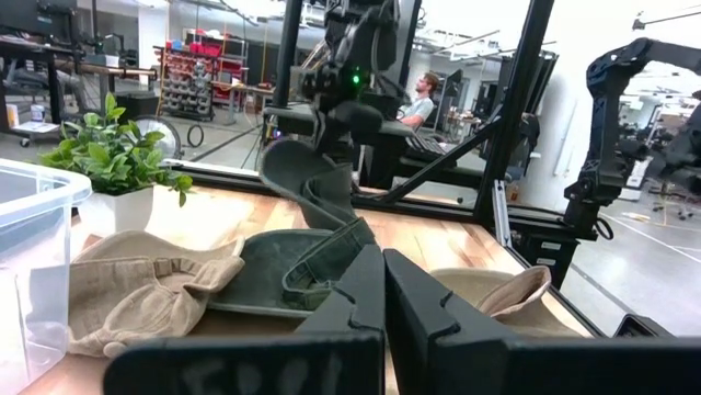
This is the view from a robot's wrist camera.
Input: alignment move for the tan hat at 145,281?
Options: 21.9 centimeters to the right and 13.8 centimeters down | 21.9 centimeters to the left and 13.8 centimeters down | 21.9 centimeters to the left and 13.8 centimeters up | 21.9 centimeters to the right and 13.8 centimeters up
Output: 21.9 centimeters to the left and 13.8 centimeters down
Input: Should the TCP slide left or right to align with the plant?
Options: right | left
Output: left
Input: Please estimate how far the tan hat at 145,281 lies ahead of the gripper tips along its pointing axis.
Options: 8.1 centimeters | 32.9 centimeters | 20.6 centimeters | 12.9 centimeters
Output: 20.6 centimeters
